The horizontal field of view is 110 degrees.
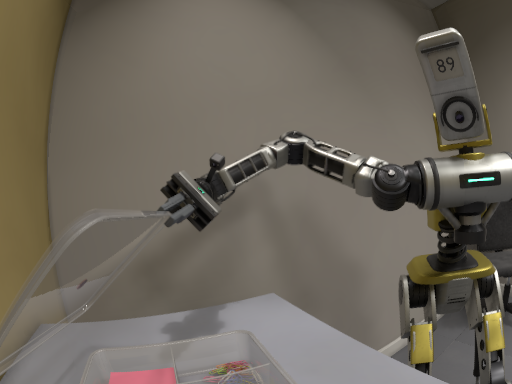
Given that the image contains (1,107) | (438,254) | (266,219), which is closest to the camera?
(1,107)

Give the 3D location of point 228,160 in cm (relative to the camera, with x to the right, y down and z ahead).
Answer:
(-9.4, -10.7, 89.6)

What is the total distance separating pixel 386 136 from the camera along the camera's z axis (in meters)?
1.245

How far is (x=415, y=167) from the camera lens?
0.535 metres

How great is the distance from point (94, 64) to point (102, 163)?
1.152 feet

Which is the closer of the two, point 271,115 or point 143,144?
point 143,144

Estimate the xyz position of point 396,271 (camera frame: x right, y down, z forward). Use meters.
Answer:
(0.754, 0.427, 1.245)

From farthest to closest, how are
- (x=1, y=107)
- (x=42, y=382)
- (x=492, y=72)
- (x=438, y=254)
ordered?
(x=492, y=72) > (x=438, y=254) > (x=1, y=107) > (x=42, y=382)

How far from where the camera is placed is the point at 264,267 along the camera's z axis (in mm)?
933

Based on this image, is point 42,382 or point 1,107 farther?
point 1,107

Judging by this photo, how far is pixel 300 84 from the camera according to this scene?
40.78 inches

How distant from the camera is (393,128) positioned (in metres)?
1.277

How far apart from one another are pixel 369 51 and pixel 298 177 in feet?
2.968

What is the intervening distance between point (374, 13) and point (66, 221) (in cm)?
194.8

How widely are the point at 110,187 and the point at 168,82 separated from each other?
398mm

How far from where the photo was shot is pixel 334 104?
1106 millimetres

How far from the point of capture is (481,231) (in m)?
0.473

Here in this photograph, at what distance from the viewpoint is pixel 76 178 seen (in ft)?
2.264

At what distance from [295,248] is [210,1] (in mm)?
1060

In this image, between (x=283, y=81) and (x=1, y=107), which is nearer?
(x=1, y=107)

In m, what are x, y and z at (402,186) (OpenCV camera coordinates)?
(0.326, -0.012, 0.529)

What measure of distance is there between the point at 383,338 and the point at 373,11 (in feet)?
6.526

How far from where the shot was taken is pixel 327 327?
1.530 feet
